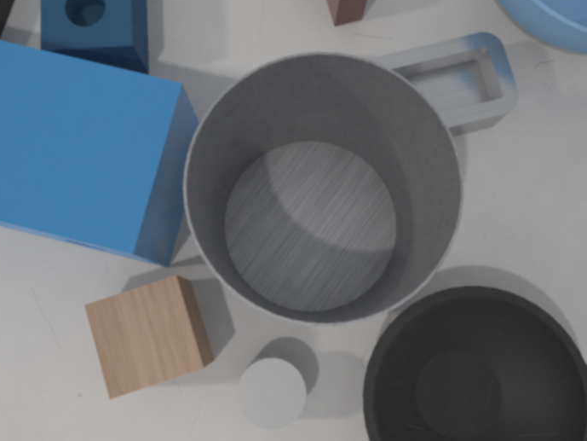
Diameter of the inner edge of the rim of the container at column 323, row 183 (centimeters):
10cm
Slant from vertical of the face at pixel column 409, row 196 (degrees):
4°
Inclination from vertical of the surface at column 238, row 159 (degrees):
4°
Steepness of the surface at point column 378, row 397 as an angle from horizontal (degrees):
55°
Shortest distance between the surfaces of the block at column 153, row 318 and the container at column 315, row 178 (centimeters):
2cm
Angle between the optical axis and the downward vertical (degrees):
9°
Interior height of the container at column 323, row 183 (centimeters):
11cm
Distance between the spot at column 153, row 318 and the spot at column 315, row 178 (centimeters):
12cm
